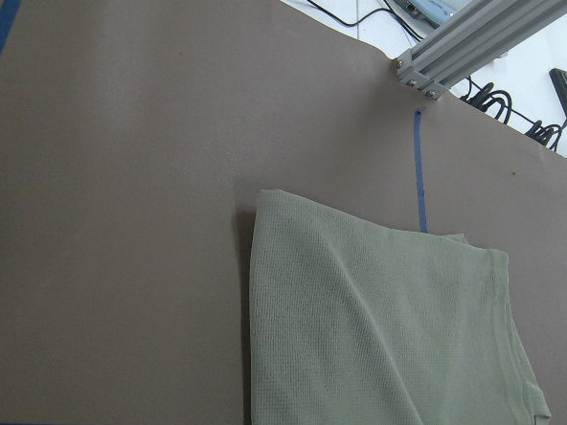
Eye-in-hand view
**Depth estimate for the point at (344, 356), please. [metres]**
About 0.356 metres

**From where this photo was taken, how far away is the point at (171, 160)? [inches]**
About 13.1 inches

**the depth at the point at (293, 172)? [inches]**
About 15.5 inches

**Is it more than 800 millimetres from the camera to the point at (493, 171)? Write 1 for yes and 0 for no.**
0

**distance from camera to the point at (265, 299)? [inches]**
About 13.2 inches

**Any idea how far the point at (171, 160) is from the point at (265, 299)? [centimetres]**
About 12.6 centimetres

